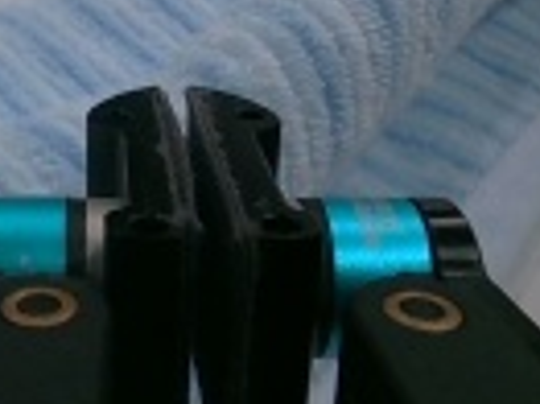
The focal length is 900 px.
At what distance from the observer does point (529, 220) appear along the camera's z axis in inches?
8.99

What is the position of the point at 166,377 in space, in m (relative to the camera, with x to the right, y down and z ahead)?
(-0.009, 0.015, 0.079)

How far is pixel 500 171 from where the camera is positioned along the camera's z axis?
23.9cm

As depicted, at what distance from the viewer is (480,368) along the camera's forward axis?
0.225 ft

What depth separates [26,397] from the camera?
0.060m

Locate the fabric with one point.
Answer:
(368, 2)

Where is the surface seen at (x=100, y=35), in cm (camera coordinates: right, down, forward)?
(-3.9, -3.8, 20.0)

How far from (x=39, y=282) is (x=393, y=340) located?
2.8 centimetres

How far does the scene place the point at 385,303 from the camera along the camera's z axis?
75 mm

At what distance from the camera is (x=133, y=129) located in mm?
96

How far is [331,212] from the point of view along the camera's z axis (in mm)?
85

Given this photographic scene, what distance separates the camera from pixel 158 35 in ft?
0.678

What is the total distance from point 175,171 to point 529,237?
0.154 m
